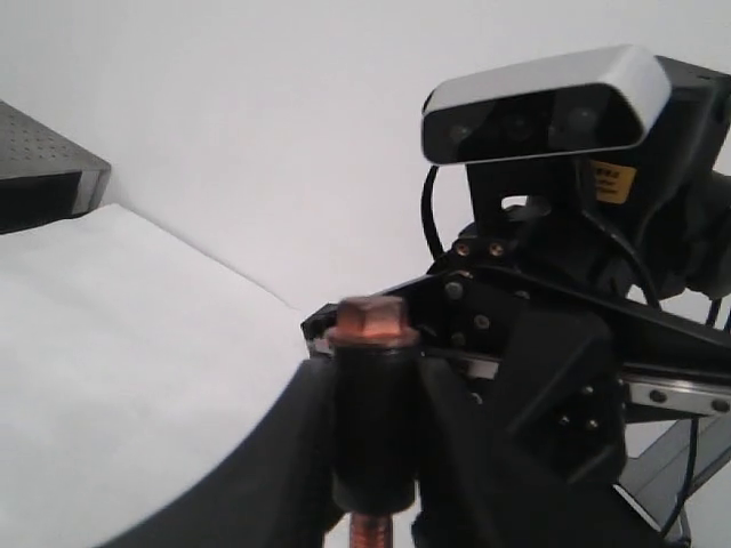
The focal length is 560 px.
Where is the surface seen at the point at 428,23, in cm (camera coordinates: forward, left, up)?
(73.3, -8.1, 29.3)

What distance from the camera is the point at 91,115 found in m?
0.875

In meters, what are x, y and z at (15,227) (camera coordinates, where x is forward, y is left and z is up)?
(0.728, 0.449, 0.028)

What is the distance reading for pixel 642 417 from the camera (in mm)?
167

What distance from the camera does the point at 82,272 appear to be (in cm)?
68.8

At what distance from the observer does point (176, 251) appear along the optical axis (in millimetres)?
843

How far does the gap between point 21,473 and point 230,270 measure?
0.476 metres

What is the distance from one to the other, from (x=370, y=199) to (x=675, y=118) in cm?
65.1

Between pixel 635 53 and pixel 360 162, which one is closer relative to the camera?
pixel 635 53

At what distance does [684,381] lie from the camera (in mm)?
160

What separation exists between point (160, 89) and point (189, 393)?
1.564 ft

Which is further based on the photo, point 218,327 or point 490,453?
point 218,327

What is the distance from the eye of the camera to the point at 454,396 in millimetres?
96

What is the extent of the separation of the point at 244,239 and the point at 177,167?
0.149 meters

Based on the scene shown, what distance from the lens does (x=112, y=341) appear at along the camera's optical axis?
602 mm

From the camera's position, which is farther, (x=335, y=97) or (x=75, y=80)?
(x=75, y=80)

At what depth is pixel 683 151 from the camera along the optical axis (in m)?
0.161

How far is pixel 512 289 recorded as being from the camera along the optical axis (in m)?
0.197

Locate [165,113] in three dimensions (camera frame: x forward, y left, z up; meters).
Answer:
(0.846, 0.300, 0.203)

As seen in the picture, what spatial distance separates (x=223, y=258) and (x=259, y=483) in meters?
0.833

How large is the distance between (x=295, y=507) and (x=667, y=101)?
152 mm

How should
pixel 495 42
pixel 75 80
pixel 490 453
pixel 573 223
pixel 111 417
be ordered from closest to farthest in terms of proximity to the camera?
1. pixel 490 453
2. pixel 573 223
3. pixel 111 417
4. pixel 495 42
5. pixel 75 80

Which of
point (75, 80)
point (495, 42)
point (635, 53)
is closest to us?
point (635, 53)
